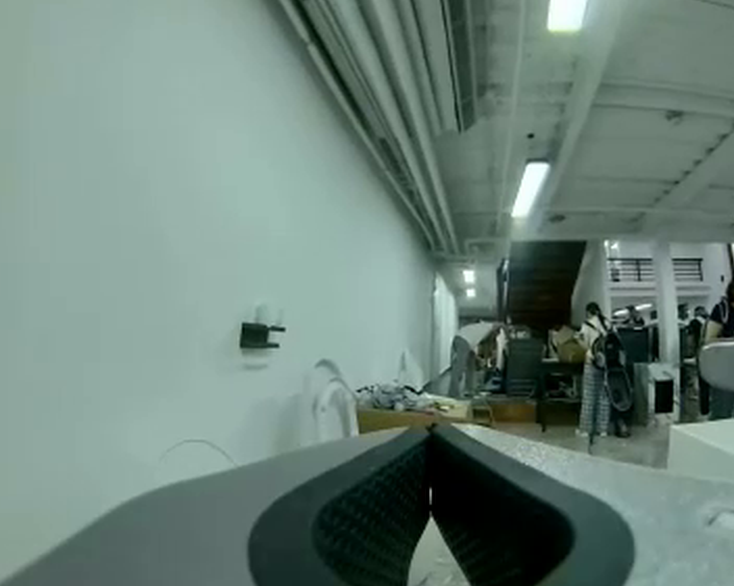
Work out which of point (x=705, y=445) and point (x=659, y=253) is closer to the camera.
point (x=705, y=445)
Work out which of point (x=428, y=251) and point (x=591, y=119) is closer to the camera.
point (x=591, y=119)
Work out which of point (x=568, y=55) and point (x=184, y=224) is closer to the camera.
point (x=184, y=224)
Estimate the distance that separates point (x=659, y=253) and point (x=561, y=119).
approx. 9.8 ft
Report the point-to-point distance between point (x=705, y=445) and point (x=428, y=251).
approx. 12.9 ft
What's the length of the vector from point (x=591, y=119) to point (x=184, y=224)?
approx. 9.3 ft
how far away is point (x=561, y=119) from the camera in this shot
approx. 6.5 ft
